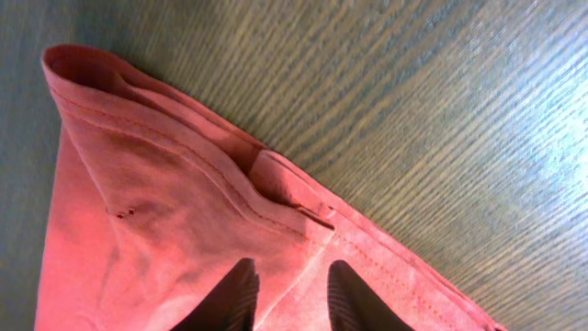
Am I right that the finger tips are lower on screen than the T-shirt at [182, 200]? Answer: yes
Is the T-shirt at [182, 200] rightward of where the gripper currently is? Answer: no
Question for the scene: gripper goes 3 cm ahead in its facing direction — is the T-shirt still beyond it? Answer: yes
